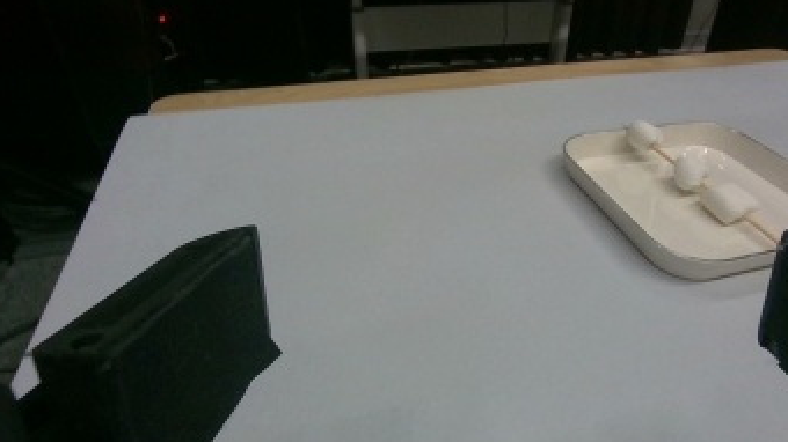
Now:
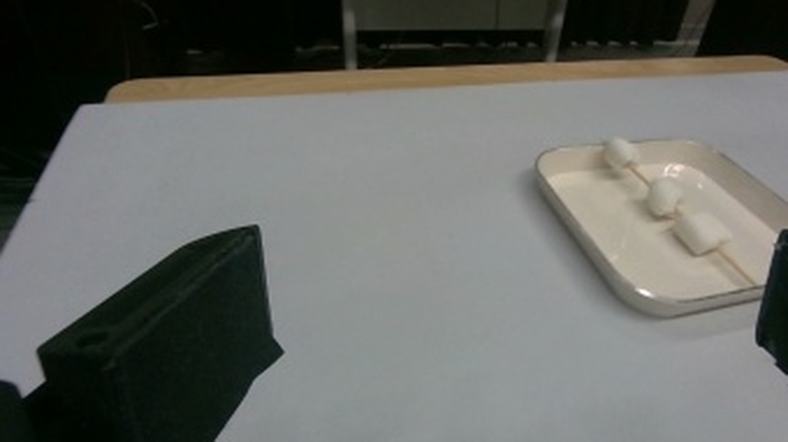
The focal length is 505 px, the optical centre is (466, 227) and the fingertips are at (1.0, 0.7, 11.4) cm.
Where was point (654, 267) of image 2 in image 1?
[687, 236]
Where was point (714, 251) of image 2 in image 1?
[743, 219]
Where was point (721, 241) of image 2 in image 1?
[749, 210]
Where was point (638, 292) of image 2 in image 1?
[674, 256]
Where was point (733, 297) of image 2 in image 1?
[764, 258]
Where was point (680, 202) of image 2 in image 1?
[705, 176]
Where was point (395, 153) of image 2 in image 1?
[425, 147]
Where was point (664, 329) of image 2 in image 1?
[699, 292]
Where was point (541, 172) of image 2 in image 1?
[569, 155]
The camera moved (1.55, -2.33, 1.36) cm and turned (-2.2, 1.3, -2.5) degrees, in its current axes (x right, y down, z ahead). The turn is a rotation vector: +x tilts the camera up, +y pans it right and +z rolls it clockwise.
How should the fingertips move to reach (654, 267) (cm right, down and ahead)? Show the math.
Same point in image 1: (687, 236)
Lens distortion: small
Without the rotation = (687, 236) rotated by (2.2, -1.3, 2.5) degrees = (673, 226)
Shift in y = 226 - 267 = -41 px
Pixels from centre = 226 - 227 = -1 px
Depth = (focal length × move down - pixels from centre × move ahead) / shift = (505 × (-2.33) - (-1) × 1.36) / (-41) = (-1176.65 - (-1.36)) / (-41) = -1175.29 / (-41) = 28.7 cm
Right of the camera = (x - centre x) × depth / focal length = (654 - 466) × 28.7 / 505 = 10.7 cm
Down from the camera = (y - centre y) × depth / focal length = (267 - 227) × 28.7 / 505 = 2.3 cm
Offset = (right, down, depth) - fingertips = (10.7, 2.3, 28.7) - (1.0, 0.7, 11.4) = (9.7, 1.6, 17.3) cm
Is that point where the fingertips would close? no
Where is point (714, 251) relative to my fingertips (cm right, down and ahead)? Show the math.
Same point in image 1: (743, 219)
Lens distortion: small
Without the rotation = (743, 219) rotated by (2.2, -1.3, 2.5) degrees = (729, 212)
Shift in y = 212 - 251 = -39 px
Pixels from centre = 212 - 227 = -15 px
Depth = (focal length × move down - pixels from centre × move ahead) / shift = (505 × (-2.33) - (-15) × 1.36) / (-39) = (-1176.65 - (-20.4)) / (-39) = -1156.25 / (-39) = 29.6 cm
Right of the camera = (x - centre x) × depth / focal length = (714 - 466) × 29.6 / 505 = 14.5 cm
Down from the camera = (y - centre y) × depth / focal length = (251 - 227) × 29.6 / 505 = 1.4 cm
Offset = (right, down, depth) - fingertips = (14.5, 1.4, 29.6) - (1.0, 0.7, 11.4) = (13.5, 0.7, 18.2) cm
Is that point where the fingertips would close? no
